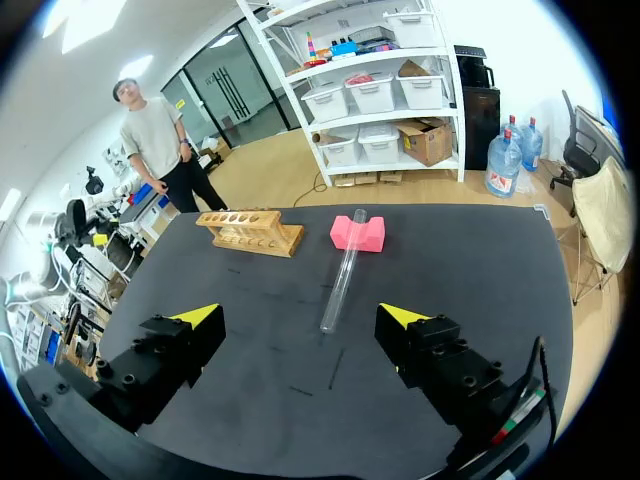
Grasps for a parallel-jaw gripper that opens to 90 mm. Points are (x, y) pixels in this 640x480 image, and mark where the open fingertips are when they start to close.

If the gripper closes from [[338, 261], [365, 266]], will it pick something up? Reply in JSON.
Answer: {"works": true}

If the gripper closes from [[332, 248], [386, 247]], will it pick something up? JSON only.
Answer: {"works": true}

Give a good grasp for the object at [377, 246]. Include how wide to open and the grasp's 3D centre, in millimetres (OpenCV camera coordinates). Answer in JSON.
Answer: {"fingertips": [[336, 271], [362, 274]], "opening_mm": 41, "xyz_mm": [65, 60, 313]}

